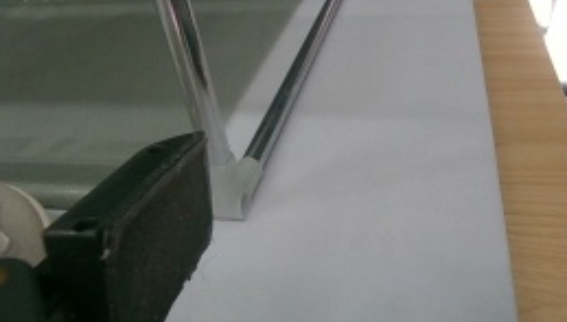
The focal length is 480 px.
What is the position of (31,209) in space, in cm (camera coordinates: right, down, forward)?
(-8.6, 1.6, 18.0)

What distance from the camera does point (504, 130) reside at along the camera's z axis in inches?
9.20

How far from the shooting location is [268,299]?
0.517 ft

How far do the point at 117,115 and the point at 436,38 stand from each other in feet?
0.64

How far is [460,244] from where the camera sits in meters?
0.16

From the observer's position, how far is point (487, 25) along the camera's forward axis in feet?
1.09

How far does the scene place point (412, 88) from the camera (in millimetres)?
247

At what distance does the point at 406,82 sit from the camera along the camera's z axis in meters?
0.25

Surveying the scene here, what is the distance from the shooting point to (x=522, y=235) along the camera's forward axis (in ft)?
0.59

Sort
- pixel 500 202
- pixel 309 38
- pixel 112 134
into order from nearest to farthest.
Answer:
1. pixel 500 202
2. pixel 112 134
3. pixel 309 38

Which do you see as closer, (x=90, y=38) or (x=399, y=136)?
(x=399, y=136)

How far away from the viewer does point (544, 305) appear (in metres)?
0.15

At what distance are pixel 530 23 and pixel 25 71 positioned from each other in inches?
13.96

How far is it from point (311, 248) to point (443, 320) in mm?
52

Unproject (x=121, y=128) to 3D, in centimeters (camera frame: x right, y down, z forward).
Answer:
(-8.1, -1.7, 25.6)

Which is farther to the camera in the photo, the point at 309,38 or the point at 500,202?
the point at 309,38

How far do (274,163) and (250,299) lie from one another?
71mm

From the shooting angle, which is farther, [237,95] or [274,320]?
[237,95]

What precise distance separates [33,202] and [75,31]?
9.47 inches

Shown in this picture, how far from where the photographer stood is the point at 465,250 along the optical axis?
157mm

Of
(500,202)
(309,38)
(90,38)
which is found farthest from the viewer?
(90,38)

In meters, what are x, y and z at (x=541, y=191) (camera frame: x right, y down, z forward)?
(0.113, 0.014, 0.196)

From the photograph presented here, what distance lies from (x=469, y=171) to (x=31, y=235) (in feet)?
0.52
